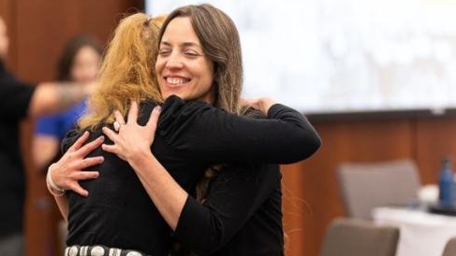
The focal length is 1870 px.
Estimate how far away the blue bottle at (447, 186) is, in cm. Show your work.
Opposite edges: (447, 157), (447, 208)
True size: about 26.4 cm
Size in pixels = 208 - 157 = 51 px
Depth = focal length * true size / size in pixels = 1870 * 26.4 / 51 = 968.0 cm
